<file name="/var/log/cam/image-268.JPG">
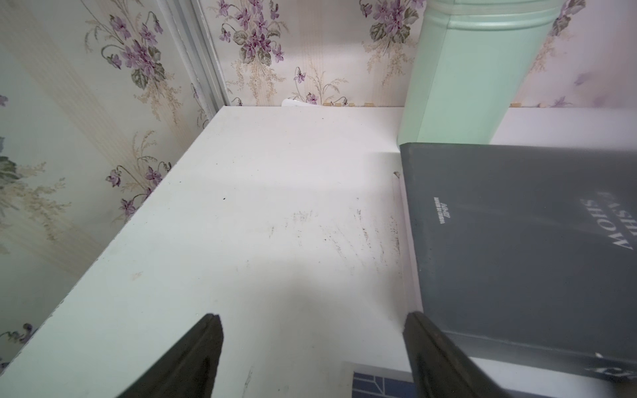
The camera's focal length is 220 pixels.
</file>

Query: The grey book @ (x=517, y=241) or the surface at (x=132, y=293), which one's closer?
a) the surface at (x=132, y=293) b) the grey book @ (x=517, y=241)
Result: b
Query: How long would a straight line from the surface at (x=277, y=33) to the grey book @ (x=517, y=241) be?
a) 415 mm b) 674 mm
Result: a
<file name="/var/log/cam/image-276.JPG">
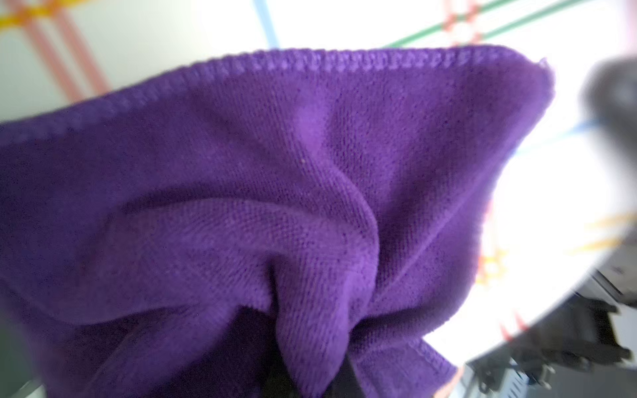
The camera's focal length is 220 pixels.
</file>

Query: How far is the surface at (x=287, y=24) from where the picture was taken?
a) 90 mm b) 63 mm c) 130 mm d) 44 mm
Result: b
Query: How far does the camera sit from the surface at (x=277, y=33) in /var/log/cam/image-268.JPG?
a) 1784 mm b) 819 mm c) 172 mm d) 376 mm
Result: d
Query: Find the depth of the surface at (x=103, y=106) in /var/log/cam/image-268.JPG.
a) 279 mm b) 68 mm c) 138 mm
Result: a
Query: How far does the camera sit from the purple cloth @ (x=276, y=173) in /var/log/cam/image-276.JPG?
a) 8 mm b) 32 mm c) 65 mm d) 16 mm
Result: c
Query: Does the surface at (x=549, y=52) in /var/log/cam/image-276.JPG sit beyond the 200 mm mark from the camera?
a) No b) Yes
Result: a
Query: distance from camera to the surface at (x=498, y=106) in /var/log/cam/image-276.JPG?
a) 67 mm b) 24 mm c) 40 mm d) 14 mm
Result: a
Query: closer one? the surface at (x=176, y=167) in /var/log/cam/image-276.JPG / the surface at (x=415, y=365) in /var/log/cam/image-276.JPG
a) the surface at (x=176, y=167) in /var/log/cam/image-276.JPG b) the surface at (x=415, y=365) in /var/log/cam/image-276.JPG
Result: a
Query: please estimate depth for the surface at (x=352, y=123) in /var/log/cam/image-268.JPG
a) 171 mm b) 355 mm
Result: b
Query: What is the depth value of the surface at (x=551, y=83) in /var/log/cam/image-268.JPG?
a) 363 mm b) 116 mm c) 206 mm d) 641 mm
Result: a
